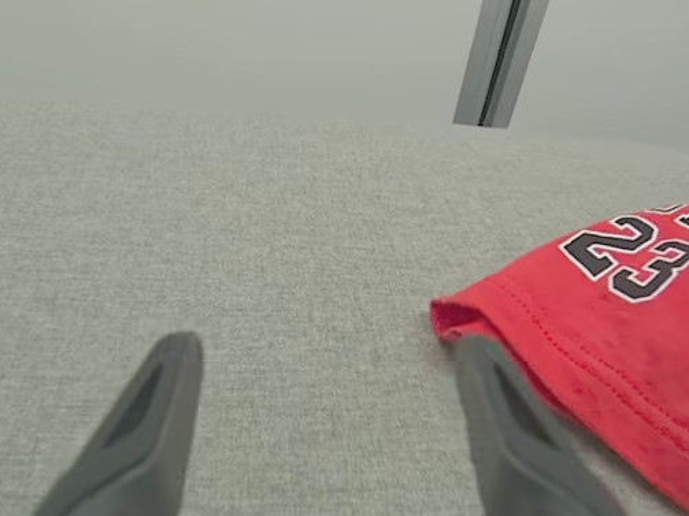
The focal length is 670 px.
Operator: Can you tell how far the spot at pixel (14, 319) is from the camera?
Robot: Roughly 0.218 m from the viewpoint.
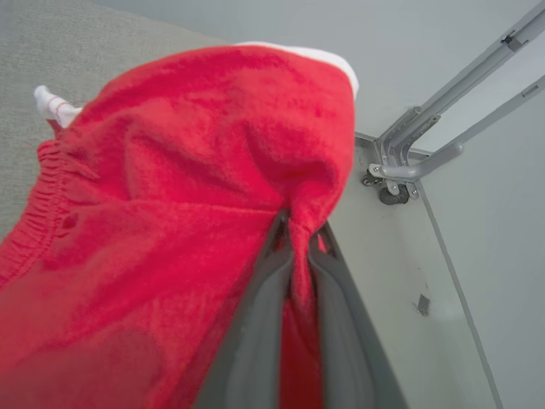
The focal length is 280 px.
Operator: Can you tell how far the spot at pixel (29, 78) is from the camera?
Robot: Roughly 0.209 m from the viewpoint.
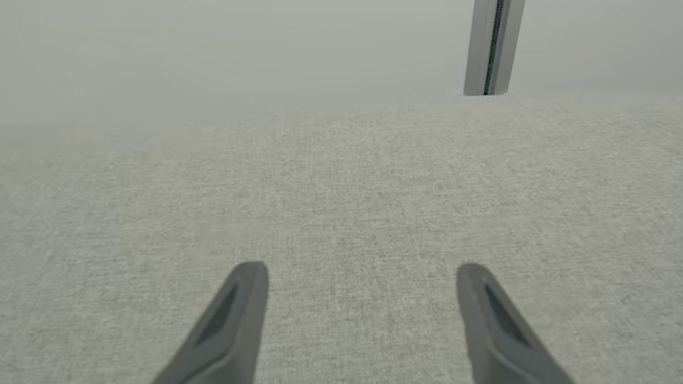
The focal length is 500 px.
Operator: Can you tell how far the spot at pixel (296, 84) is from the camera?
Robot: Roughly 0.681 m from the viewpoint.
